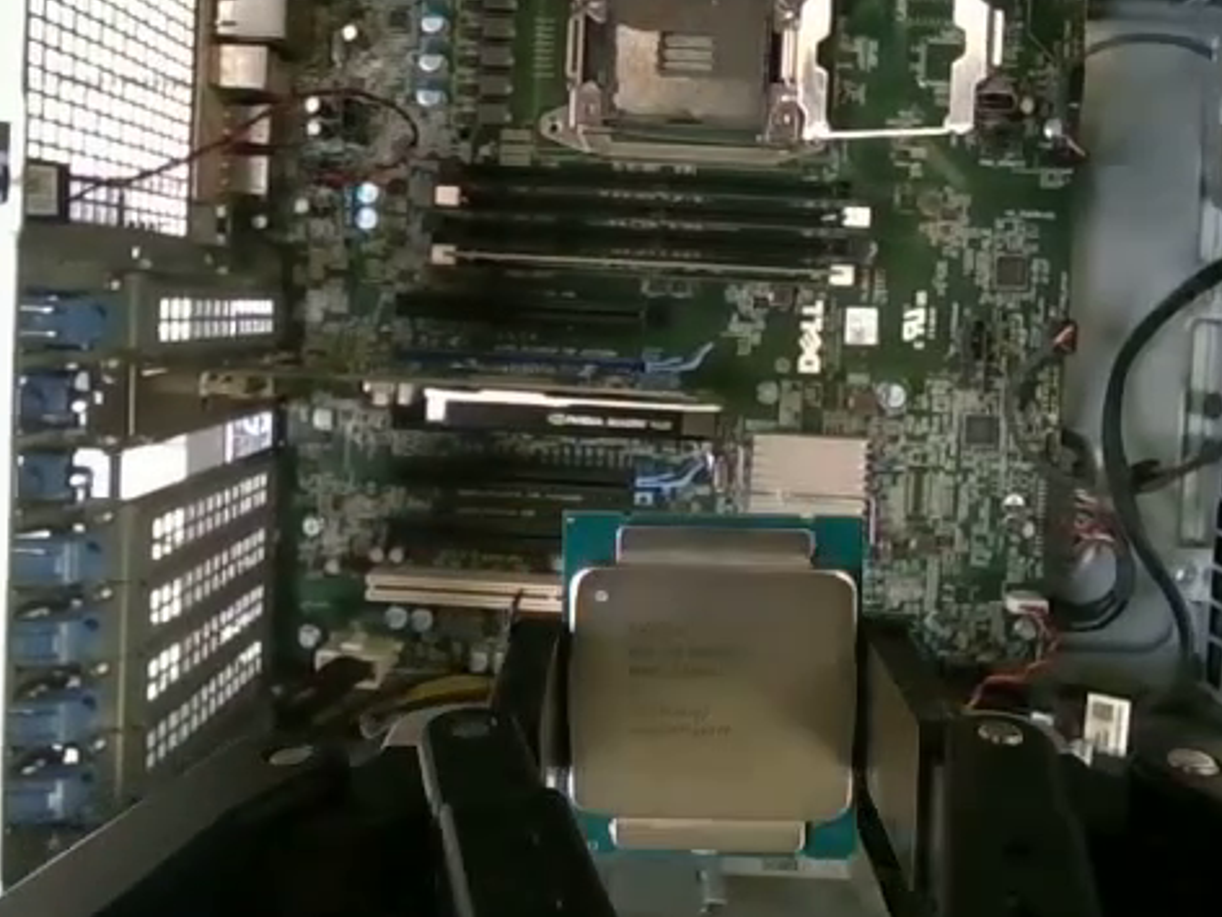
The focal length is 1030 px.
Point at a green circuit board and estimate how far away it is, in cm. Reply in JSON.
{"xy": [850, 281], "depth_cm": 35.5}
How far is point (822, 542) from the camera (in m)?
0.16
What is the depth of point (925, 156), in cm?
37.2
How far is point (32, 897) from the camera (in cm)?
8.0
